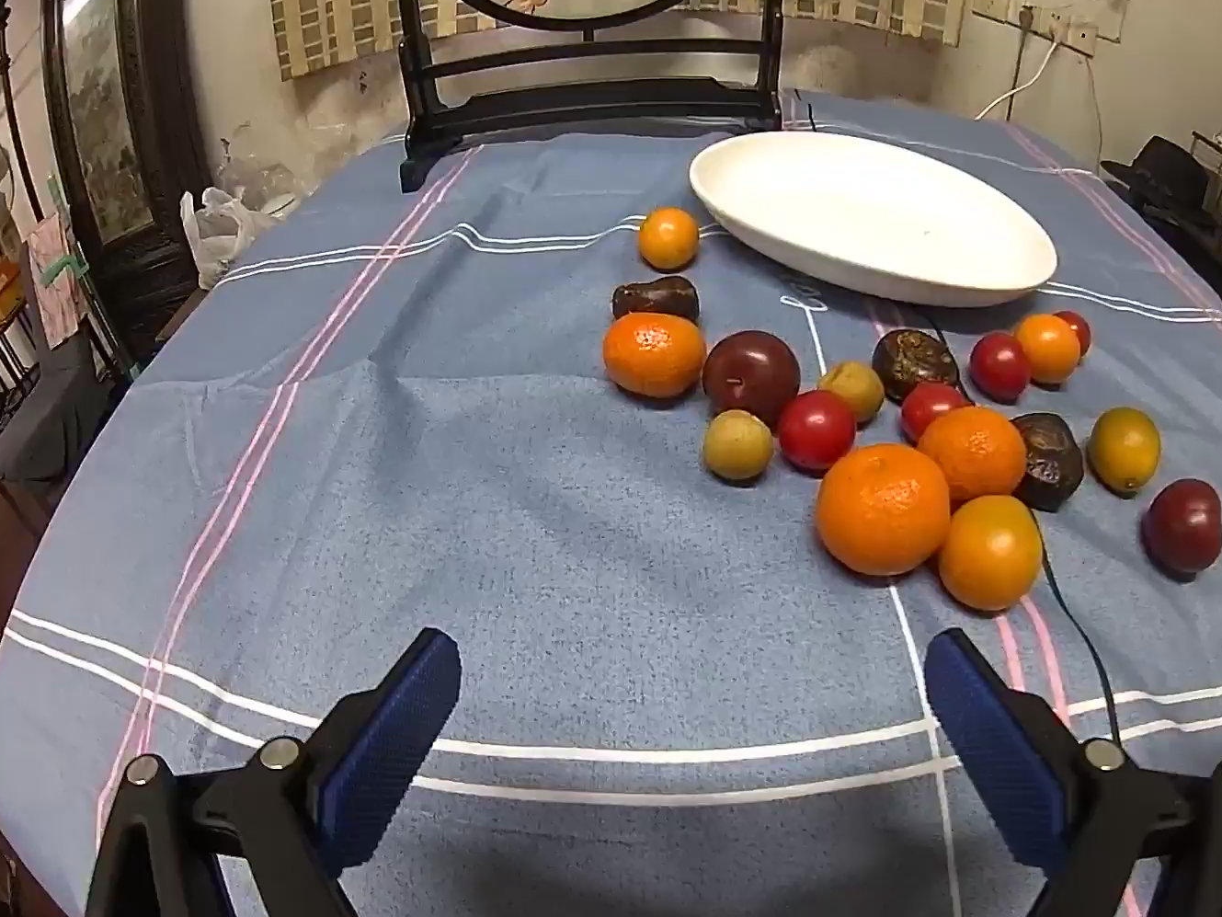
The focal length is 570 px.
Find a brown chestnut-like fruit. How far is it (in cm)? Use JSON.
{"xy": [669, 293], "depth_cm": 25.3}
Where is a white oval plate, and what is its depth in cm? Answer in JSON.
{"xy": [863, 214], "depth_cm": 36.7}
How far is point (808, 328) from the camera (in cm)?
27.7
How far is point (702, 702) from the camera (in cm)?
15.9
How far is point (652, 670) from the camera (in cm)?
16.5
